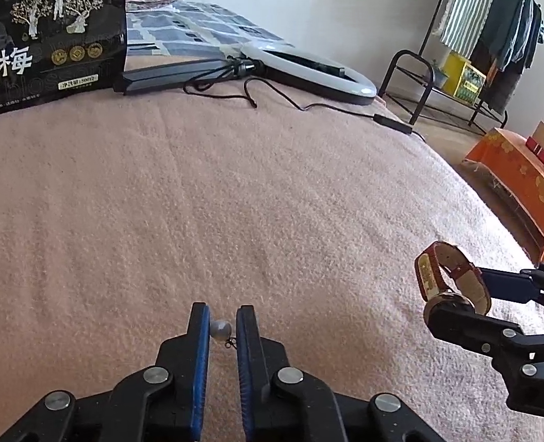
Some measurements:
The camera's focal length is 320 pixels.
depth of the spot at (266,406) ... 66 millimeters.
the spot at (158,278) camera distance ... 156 millimeters.
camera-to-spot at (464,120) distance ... 2459 millimeters.
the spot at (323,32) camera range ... 1610 millimeters.
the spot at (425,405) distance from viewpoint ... 147 millimeters.
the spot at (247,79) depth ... 397 millimeters.
